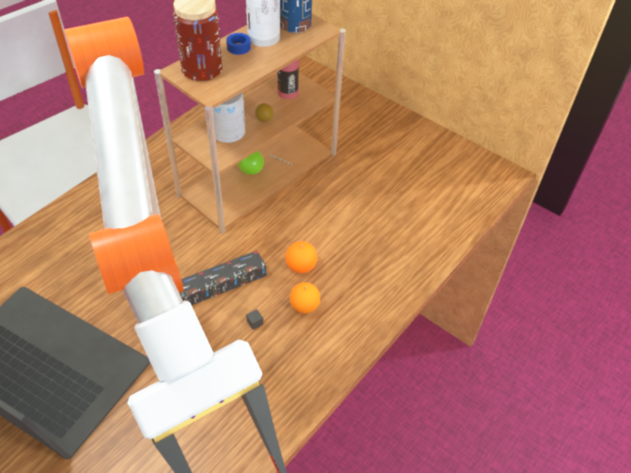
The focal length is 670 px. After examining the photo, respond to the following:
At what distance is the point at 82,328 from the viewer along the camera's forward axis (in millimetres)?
1300

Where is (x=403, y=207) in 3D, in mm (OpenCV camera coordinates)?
(202, -66, 1553)

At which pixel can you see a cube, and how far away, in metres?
(254, 319), 1.314 metres

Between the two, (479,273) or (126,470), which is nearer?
(126,470)

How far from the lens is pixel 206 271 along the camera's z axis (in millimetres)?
1367

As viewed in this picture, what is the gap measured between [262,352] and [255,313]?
0.254 feet

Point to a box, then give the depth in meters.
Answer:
(223,278), 1.358 meters

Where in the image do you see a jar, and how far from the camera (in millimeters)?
(198, 38), 1195 millimeters

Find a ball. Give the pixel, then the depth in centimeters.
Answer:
[264,112], 143.0 centimeters

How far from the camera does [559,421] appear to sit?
208.5cm

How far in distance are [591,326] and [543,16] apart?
129.1 cm

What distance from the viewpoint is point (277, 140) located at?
1675mm

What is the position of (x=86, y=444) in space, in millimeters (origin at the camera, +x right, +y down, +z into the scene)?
(-399, 363, 1165)

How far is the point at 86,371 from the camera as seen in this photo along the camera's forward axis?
1.243 metres

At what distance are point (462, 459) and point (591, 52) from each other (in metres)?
1.215

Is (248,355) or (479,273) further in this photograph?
(479,273)

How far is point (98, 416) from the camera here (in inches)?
46.72

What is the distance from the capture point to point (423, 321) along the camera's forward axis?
230.4 cm

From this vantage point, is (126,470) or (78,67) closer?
(78,67)

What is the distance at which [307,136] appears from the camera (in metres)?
1.688

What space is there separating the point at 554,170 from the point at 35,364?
196.5cm
